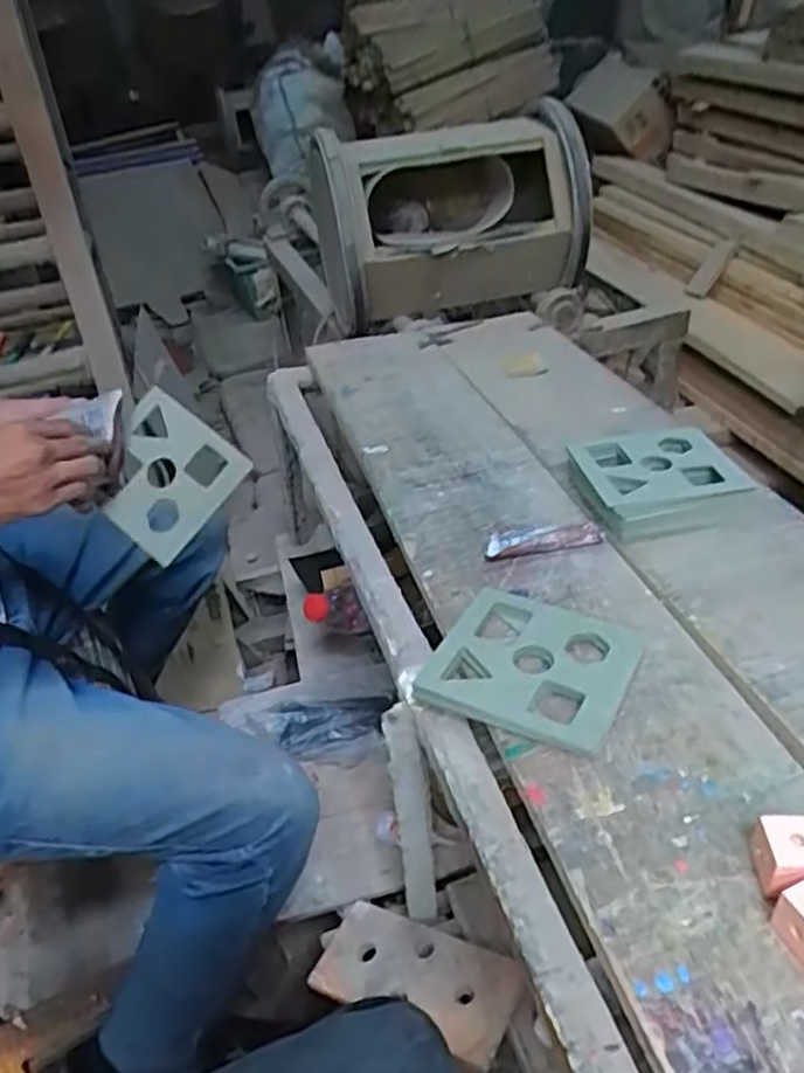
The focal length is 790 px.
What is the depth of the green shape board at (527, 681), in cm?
58.5
